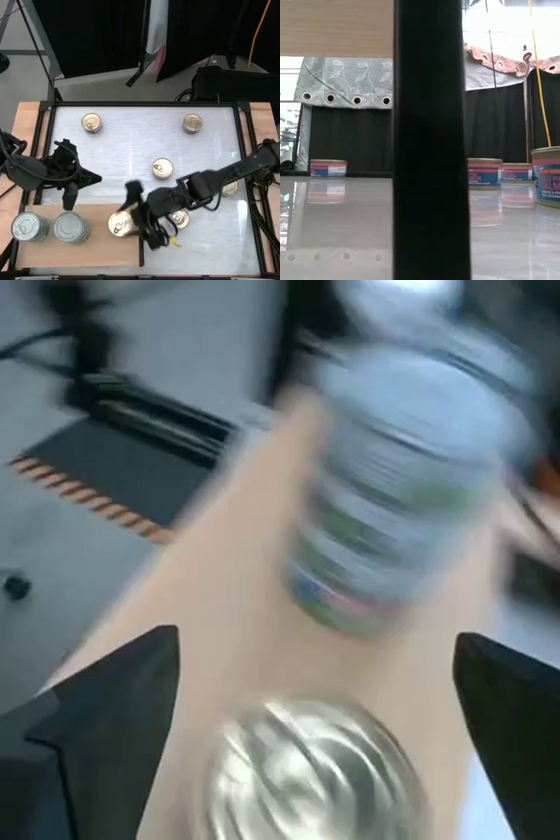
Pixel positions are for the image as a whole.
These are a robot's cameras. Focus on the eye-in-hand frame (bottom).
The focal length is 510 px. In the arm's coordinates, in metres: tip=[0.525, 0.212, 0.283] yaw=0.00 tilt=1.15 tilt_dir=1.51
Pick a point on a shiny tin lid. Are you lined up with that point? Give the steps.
Shiny tin lid: pixel (312, 770)
Where the gripper would land if it went straight down: (272, 799)
Offset right in the image: about 0.014 m
Offset up in the image: about 0.010 m
Image right, in the arm's axes = (cos(yaw), sin(yaw)) = (cos(0.00), sin(0.00)) = (1.000, 0.000)
Image up, in the arm's axes = (-sin(yaw), cos(yaw)) = (0.000, 1.000)
Move = offset right * image right + offset up * image up = 0.014 * (1.000, 0.000) + 0.010 * (0.000, 1.000) = (0.014, 0.010) m
Goal = tip + move = (0.525, 0.212) + (0.014, 0.010) = (0.539, 0.222) m
Distance to move = sqrt(0.014^2 + 0.010^2) = 0.017 m
Lined up (within 0.02 m)? 0.017 < 0.02, so yes
